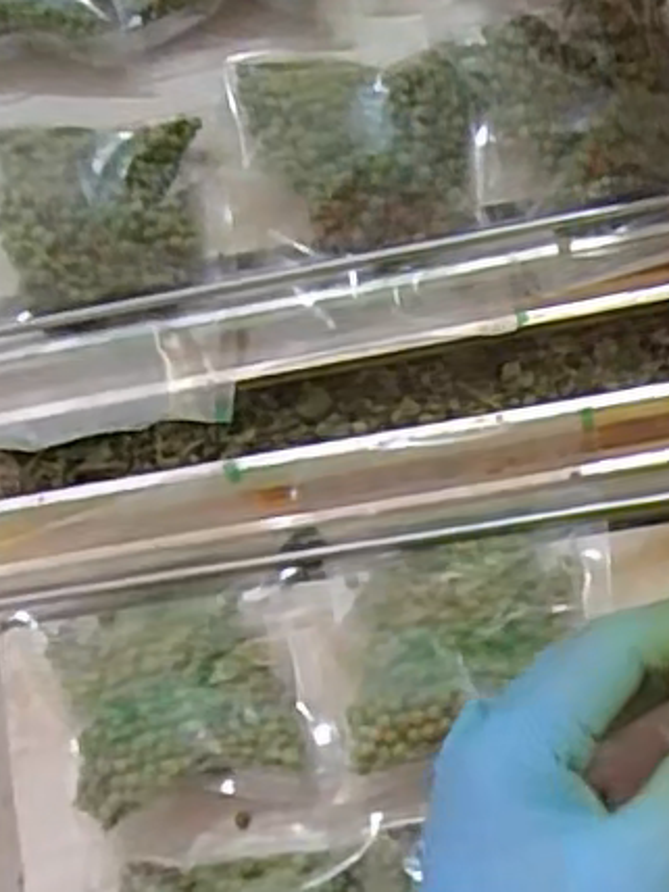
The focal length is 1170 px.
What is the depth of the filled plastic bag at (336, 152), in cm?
42.2
